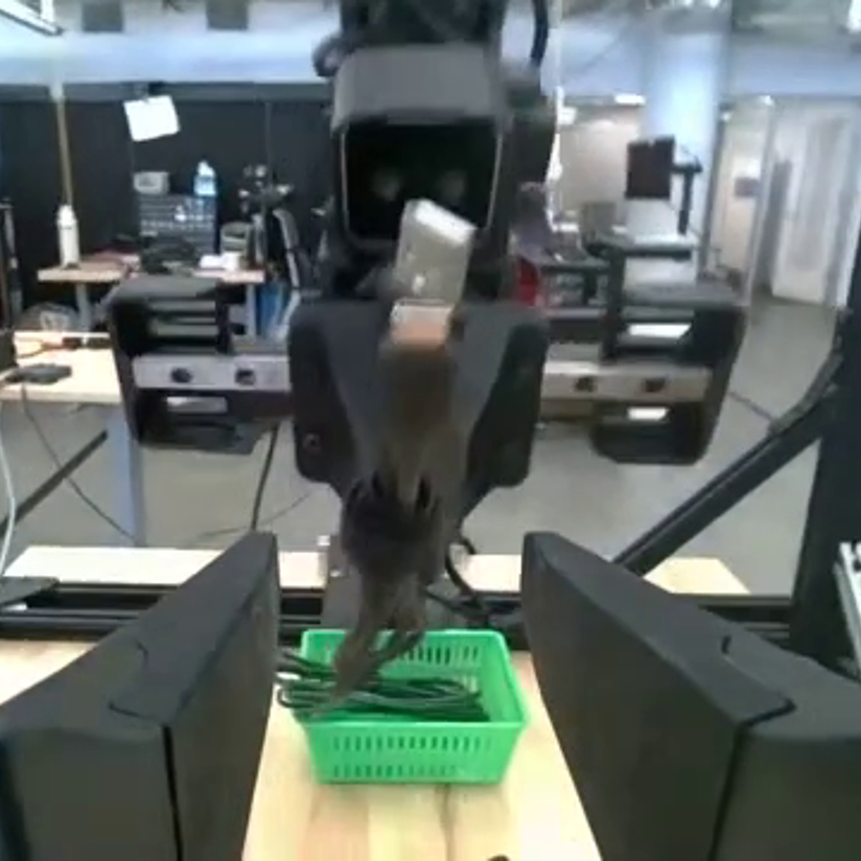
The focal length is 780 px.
end effector tip to the green basket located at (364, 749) distance	43.4 cm.
